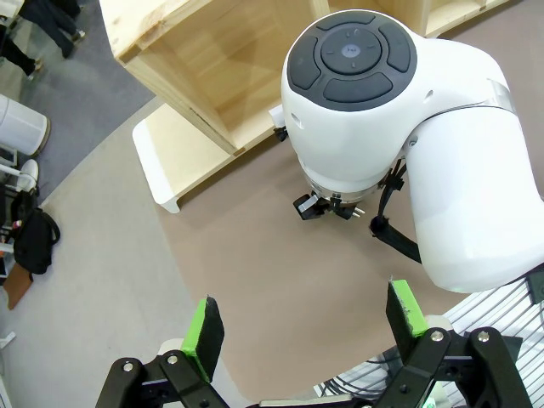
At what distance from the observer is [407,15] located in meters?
0.413

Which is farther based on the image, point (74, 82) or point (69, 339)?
point (74, 82)

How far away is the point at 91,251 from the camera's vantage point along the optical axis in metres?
1.647

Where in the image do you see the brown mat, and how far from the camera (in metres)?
[256,281], 0.514 metres

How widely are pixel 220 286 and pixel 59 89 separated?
2.672m

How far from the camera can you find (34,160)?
206.1 centimetres

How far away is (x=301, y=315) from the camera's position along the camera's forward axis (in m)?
0.481

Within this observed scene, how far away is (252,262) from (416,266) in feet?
0.894

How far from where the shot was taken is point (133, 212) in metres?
1.587

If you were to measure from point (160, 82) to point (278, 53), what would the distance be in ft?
0.918

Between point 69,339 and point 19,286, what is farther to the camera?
point 19,286

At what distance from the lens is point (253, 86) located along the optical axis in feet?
1.636

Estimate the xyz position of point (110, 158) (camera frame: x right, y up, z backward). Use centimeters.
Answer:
(-100.2, 31.2, -172.4)

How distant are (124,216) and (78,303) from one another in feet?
2.238

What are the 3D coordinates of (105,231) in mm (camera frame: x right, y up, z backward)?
(-978, -135, -1632)

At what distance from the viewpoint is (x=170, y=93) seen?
0.317m

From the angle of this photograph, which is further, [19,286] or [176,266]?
[19,286]

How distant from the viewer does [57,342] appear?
5.364 feet
